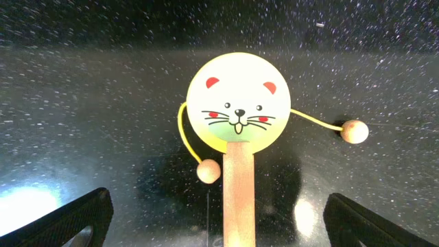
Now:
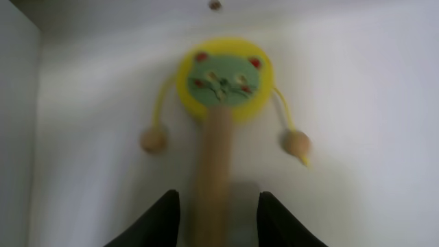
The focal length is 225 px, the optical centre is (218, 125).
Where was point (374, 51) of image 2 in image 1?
out of view
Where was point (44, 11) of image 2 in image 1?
out of view
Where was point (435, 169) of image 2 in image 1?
out of view
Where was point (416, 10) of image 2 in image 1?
out of view
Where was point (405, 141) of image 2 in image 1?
out of view
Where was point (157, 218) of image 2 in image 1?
on the gripper
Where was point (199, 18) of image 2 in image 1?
out of view
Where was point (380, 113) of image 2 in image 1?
out of view
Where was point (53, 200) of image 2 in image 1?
out of view
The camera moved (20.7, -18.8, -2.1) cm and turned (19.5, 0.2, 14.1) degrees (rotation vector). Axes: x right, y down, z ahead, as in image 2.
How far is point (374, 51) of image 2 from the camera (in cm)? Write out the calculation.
Match in image 1: out of view, so can't triangulate
Depth by eye: about 12.4 cm
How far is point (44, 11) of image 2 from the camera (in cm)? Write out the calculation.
Match in image 1: out of view, so can't triangulate
Depth by eye: about 13.0 cm
